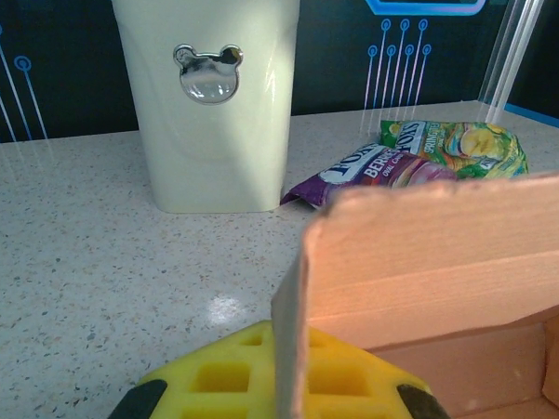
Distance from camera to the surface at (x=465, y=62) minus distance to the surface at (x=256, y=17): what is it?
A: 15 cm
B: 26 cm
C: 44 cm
C
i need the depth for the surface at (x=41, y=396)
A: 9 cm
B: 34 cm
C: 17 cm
C
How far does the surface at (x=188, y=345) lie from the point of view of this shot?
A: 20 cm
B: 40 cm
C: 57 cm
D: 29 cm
A
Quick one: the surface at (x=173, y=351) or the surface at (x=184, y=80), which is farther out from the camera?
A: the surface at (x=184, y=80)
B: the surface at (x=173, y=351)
A
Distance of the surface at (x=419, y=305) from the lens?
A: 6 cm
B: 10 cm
B
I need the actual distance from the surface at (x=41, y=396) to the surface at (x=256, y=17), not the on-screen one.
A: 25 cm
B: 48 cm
A
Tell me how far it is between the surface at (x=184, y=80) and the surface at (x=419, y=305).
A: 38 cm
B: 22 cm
B
